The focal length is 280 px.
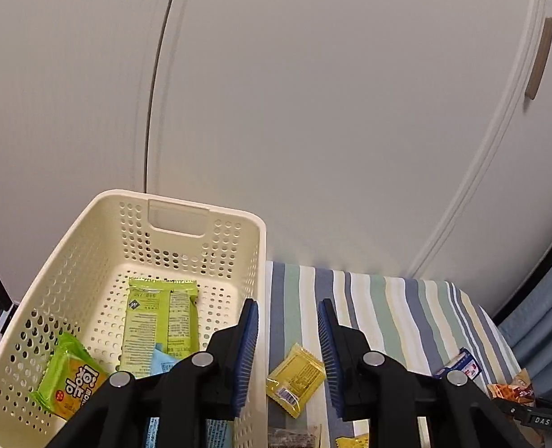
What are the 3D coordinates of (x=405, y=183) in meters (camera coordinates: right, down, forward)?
(0.172, -0.056, 0.338)

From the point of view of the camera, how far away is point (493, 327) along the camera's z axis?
39.7 centimetres

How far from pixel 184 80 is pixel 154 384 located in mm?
277

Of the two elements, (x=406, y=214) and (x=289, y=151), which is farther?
(x=406, y=214)

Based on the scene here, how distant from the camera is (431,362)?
312 mm

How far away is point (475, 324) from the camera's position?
1.294 ft

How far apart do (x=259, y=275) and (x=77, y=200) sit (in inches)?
11.51

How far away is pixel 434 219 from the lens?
14.81 inches

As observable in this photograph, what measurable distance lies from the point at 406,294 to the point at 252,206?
29.1 cm

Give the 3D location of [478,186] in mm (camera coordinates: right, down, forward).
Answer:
(311, -62, 343)

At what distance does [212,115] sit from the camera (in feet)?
0.908

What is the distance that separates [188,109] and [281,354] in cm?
28.6

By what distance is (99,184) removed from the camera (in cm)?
30.9

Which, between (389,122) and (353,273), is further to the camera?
(353,273)

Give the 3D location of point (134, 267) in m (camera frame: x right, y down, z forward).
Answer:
(-0.181, 0.054, 0.318)

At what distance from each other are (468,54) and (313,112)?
0.219 meters

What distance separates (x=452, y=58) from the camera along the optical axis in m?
0.235

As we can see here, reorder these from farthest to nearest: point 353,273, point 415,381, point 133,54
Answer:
point 353,273, point 133,54, point 415,381

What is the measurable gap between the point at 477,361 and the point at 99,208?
22.83 inches

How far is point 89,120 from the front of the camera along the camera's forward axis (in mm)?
259

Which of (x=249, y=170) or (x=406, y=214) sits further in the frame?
(x=406, y=214)

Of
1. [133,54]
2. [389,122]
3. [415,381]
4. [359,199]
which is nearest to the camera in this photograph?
[415,381]

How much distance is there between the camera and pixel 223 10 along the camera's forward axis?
0.210 meters
